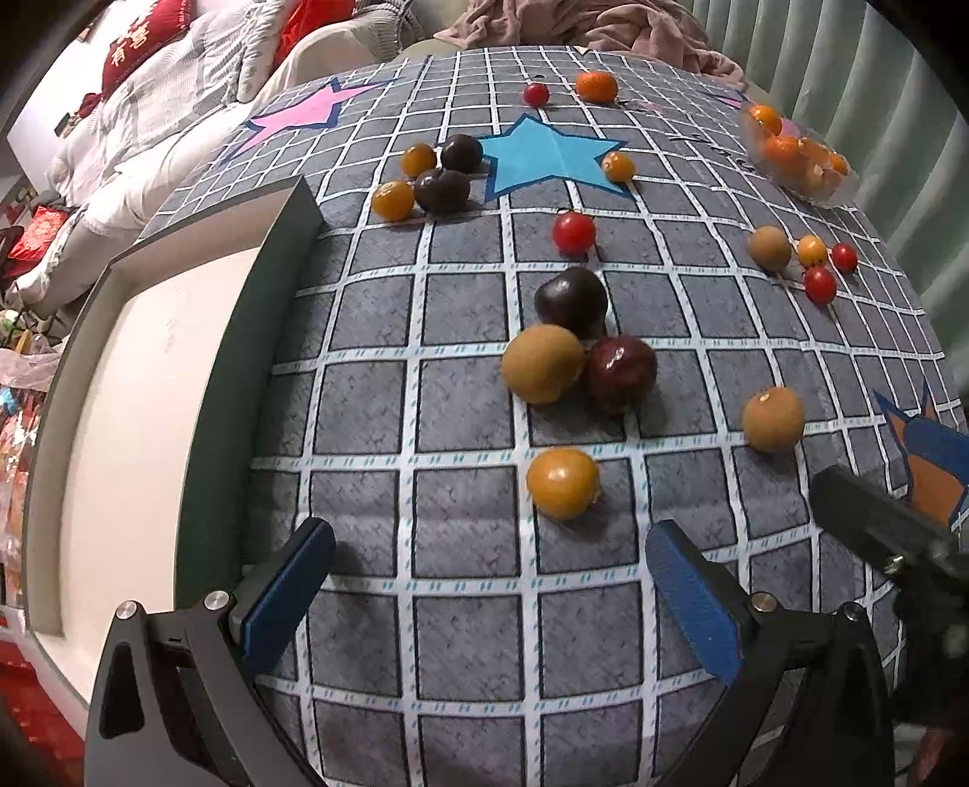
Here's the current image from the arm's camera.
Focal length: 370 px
If the picture were flipped upside down, would the orange fruit near <562, 482> be below the tan fruit near <541, 361>?
A) no B) yes
Answer:
A
If the items were listed from top to bottom as they appear in the image, would the tan fruit near <541, 361> come after the orange fruit near <562, 482>?
A) no B) yes
Answer:
A
